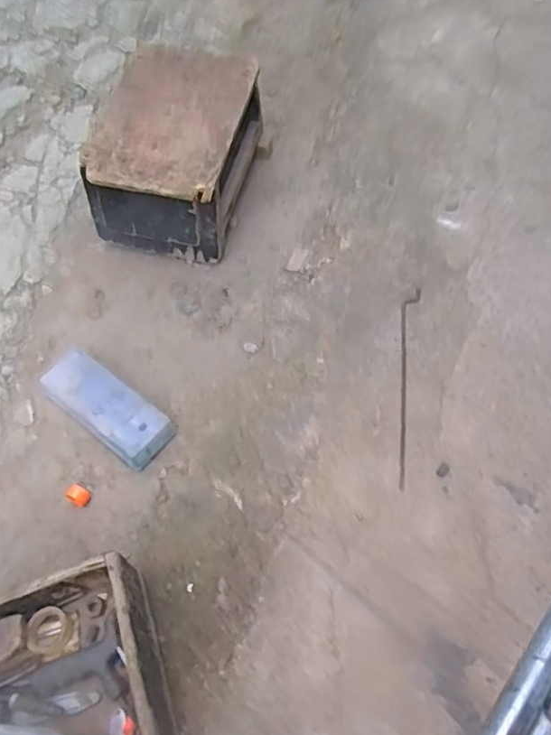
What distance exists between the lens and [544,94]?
1095 mm

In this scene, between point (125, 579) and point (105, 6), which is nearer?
point (125, 579)

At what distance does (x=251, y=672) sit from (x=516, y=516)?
34.8 centimetres

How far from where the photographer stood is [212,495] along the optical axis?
788 millimetres

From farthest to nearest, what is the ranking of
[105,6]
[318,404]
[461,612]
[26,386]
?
[105,6], [26,386], [318,404], [461,612]

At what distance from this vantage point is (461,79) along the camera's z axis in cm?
113.2

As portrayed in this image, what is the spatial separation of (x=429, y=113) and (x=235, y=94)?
37.4 centimetres

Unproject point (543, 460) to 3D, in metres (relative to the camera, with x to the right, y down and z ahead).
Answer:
(0.326, 0.113, 0.728)

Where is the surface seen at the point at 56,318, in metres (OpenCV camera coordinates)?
(-0.355, -0.080, 0.971)

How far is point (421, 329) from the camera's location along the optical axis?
0.842 metres

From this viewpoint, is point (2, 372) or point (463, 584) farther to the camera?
point (2, 372)

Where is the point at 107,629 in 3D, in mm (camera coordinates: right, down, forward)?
(-191, 298, 677)

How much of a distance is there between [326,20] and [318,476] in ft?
3.376

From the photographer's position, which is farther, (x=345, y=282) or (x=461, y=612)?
(x=345, y=282)

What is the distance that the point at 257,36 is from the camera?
1301 mm

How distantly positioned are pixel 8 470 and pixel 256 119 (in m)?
0.695

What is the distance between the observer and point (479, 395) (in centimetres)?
78.1

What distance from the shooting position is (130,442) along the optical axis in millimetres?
795

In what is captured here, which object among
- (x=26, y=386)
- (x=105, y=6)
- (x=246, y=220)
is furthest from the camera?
(x=105, y=6)

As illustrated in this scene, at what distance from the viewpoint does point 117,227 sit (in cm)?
97.0

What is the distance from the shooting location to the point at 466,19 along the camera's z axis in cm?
123.0

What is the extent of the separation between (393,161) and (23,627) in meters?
0.888

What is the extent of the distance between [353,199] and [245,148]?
20.4 cm
